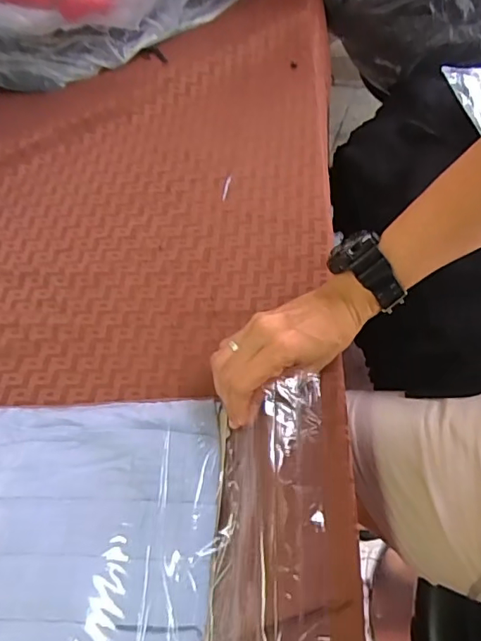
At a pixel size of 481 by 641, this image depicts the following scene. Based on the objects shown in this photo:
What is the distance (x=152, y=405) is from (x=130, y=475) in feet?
0.197

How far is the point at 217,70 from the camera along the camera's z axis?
0.647 metres

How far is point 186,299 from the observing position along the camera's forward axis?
509 millimetres

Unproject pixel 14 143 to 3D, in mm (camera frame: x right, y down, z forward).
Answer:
(-255, -209, 648)

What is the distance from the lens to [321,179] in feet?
1.783

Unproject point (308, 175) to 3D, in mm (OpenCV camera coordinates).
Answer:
(80, -160, 552)

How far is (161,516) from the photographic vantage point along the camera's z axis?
0.395 m

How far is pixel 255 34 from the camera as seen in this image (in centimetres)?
65.2

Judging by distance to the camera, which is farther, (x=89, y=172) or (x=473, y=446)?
(x=89, y=172)

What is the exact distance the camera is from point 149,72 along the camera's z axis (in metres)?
0.655

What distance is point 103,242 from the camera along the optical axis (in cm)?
56.5

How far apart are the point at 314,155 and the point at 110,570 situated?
0.438 meters

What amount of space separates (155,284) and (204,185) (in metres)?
0.132

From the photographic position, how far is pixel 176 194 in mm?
578

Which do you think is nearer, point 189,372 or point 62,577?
point 62,577

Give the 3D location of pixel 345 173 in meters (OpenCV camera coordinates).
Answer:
(0.138, -0.186, 0.627)

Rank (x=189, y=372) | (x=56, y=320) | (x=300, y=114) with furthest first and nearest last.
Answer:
1. (x=300, y=114)
2. (x=56, y=320)
3. (x=189, y=372)

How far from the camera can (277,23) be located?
26.12 inches

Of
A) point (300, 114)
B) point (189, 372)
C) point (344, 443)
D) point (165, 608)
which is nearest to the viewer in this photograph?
point (165, 608)

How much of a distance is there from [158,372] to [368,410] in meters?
0.215

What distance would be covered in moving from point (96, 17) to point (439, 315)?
0.498 m

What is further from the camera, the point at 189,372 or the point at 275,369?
the point at 189,372

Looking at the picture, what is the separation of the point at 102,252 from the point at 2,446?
0.695ft
